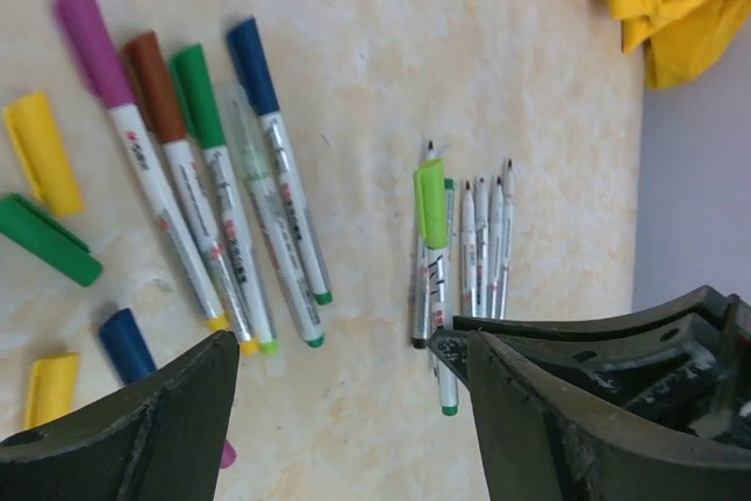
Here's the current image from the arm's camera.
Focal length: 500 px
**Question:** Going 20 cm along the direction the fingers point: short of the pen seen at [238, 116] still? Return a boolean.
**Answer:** False

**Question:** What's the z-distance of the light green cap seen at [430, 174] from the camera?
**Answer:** Depth: 22.9 cm.

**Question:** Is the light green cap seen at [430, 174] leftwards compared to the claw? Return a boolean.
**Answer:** False

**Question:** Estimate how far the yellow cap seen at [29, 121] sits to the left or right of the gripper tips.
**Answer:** Probably 10.8 cm left.

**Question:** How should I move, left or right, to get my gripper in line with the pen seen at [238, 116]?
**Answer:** My answer: left.

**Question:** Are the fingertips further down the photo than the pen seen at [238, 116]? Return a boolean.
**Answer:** True.

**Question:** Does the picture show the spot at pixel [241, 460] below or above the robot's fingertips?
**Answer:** In the picture, the spot at pixel [241, 460] is below the robot's fingertips.

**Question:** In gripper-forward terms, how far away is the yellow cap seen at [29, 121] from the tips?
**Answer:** That'd be 6.6 cm.

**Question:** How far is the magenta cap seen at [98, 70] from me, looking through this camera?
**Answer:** That's 18.1 cm.

